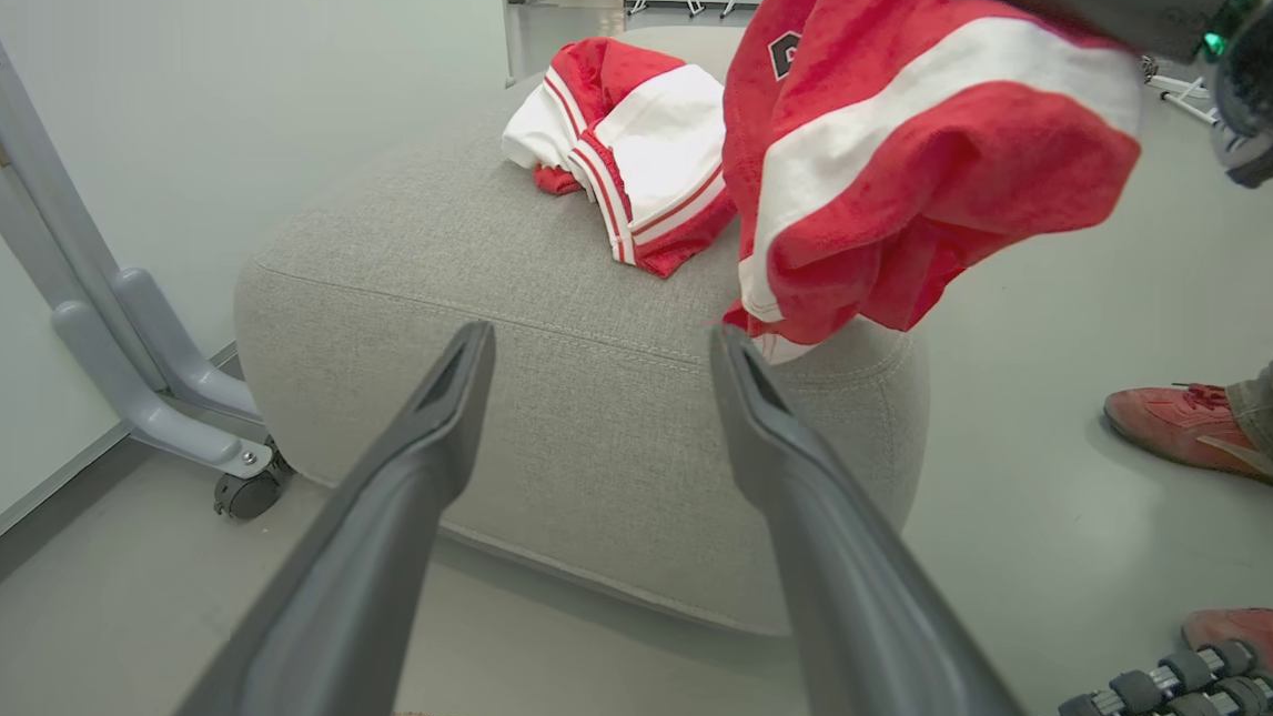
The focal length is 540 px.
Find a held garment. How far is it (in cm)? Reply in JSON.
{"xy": [897, 140], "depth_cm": 15.4}
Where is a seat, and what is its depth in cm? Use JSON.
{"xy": [539, 296], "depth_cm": 36.1}
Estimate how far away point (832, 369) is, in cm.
31.2
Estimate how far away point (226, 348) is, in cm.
73.2
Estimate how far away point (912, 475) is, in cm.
33.4
